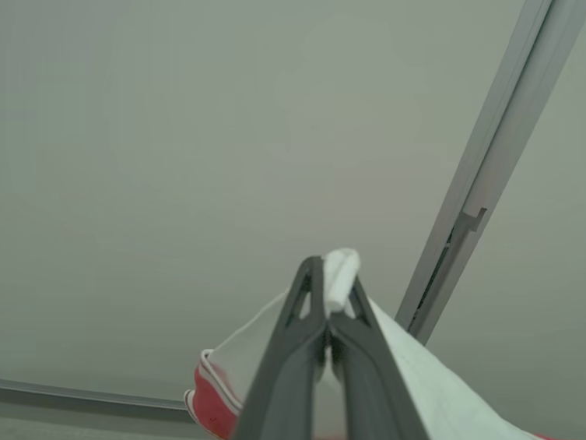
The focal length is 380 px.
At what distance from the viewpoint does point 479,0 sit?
39.7 centimetres

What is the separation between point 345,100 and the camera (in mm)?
442

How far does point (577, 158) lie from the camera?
44.6cm

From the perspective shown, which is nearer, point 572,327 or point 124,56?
point 124,56

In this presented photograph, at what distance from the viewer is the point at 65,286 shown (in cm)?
54.2

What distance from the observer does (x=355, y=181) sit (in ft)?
1.59

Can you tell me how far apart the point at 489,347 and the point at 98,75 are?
63.6 cm

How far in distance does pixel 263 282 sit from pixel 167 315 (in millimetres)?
149

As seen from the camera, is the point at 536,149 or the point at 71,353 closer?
the point at 536,149

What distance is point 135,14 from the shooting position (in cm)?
40.4

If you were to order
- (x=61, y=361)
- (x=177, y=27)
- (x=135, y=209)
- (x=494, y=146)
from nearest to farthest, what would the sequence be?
(x=177, y=27) → (x=494, y=146) → (x=135, y=209) → (x=61, y=361)

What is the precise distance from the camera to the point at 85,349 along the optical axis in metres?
0.59

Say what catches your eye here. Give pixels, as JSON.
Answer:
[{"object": "garment", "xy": [458, 427]}]

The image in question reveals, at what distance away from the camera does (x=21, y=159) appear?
0.47m

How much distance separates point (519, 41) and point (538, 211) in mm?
211

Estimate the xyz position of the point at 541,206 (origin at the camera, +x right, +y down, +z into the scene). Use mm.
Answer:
(327, -18, 469)

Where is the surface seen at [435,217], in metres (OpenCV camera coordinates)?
(0.187, -0.003, 0.483)

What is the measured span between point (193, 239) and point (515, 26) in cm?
46.1
